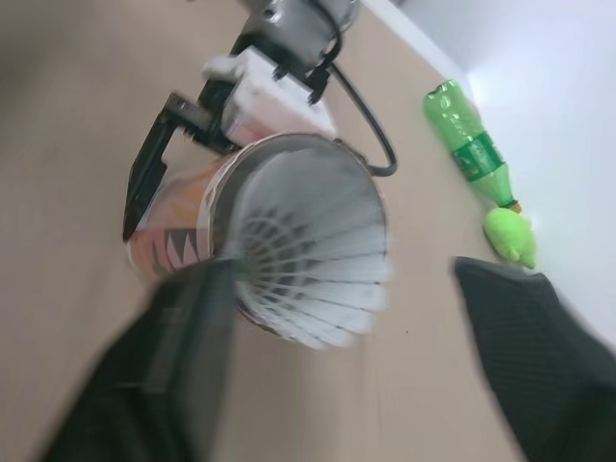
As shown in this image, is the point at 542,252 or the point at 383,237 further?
the point at 542,252

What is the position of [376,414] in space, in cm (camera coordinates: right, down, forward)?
(5.1, 13.7, 28.2)

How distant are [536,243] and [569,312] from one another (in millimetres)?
616

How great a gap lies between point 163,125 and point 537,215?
0.611 m

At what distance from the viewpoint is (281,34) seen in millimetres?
204

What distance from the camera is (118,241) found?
0.224m

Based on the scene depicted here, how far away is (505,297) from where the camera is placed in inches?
3.06

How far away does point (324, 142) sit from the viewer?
14.1cm

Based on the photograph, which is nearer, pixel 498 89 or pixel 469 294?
pixel 469 294

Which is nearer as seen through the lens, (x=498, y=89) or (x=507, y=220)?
(x=507, y=220)

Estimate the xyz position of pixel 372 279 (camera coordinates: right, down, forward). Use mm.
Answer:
(27, 20, 157)

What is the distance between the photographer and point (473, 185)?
0.594 meters

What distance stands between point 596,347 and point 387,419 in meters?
0.255

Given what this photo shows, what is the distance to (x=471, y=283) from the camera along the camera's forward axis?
9.4 centimetres

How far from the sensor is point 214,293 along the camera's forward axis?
2.98 inches

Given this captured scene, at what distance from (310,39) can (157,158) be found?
10.6 centimetres

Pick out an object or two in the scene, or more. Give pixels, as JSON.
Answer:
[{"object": "shuttlecock", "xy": [311, 257]}]

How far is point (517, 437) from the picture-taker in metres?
0.074
